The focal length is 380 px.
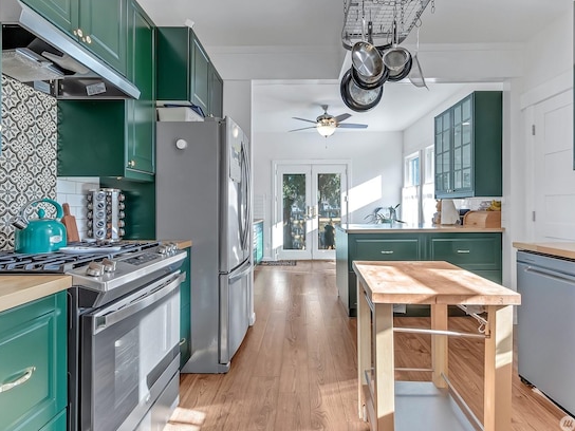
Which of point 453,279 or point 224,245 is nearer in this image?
point 453,279

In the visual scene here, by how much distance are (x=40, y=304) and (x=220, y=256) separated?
146 centimetres

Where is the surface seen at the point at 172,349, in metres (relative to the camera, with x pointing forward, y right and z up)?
(2.04, -0.61, -0.71)

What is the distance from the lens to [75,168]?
7.35ft

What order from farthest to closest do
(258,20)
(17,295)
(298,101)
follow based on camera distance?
(298,101) > (258,20) > (17,295)

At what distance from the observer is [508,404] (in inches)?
52.4

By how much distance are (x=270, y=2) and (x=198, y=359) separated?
102 inches

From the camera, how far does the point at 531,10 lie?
2.89 m

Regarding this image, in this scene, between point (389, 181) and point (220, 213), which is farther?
point (389, 181)

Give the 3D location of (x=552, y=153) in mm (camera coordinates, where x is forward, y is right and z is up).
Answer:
(3083, 2197, 512)

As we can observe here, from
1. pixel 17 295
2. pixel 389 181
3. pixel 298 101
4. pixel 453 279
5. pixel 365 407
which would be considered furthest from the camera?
pixel 389 181

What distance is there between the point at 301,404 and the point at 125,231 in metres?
1.59

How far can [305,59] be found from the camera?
11.8 ft

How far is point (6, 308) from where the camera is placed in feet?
3.20

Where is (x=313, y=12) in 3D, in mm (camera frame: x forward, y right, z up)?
(2937, 202, 1570)

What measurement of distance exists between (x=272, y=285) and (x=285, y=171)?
3.14 metres

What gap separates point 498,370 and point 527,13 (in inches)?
114

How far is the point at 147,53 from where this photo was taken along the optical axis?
8.14ft

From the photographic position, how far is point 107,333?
1349 mm

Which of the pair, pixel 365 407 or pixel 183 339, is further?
pixel 183 339

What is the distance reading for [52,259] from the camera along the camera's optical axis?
58.9 inches

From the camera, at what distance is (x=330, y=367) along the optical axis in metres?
2.61

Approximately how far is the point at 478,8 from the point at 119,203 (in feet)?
9.86
